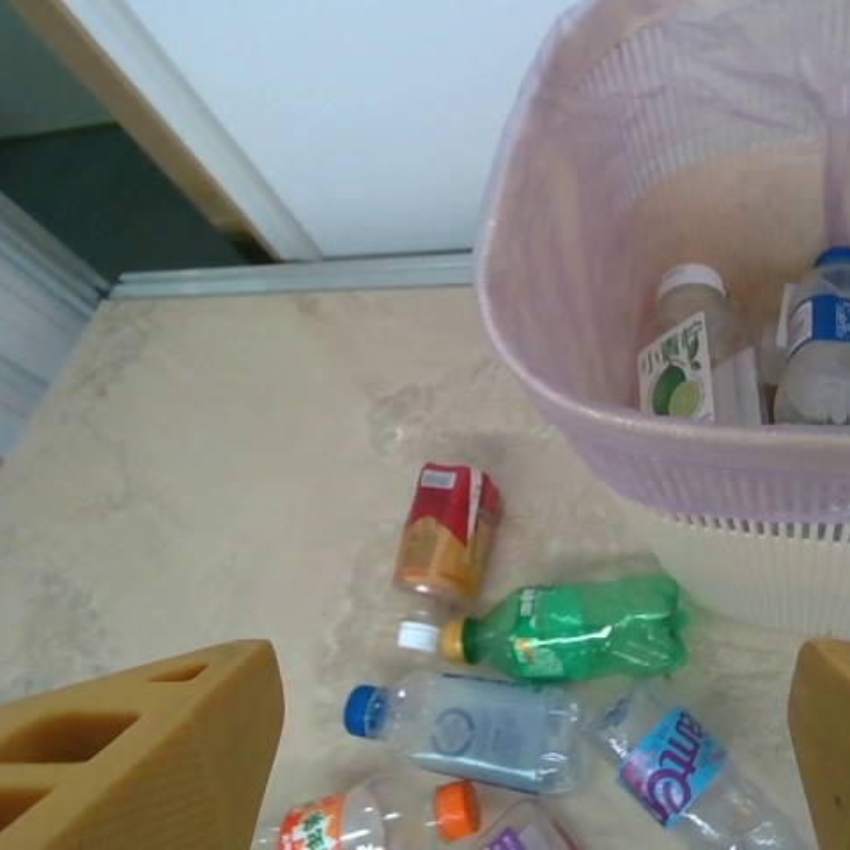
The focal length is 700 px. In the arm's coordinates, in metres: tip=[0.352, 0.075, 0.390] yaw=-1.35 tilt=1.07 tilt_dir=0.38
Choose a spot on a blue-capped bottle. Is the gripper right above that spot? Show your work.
Blue-capped bottle: pixel (843, 379)
Going straight down, the gripper lands at: (713, 819)
Offset right in the image ~ 0.093 m
Offset up in the image ~ 0.178 m
Image right, in the arm's axes = (cos(yaw), sin(yaw)) = (cos(-1.35), sin(-1.35)) = (0.219, -0.976)
Image up, in the arm's axes = (-sin(yaw), cos(yaw)) = (0.976, 0.219)
Move = offset right * image right + offset up * image up = 0.093 * (0.219, -0.976) + 0.178 * (0.976, 0.219) = (0.194, -0.052) m
Target = tip + move = (0.352, 0.075) + (0.194, -0.052) = (0.546, 0.023) m
Length of the move = sqrt(0.194**2 + (-0.052)**2) = 0.201 m
Lined up (within 0.02 m)? 0.201 >= 0.02, so no
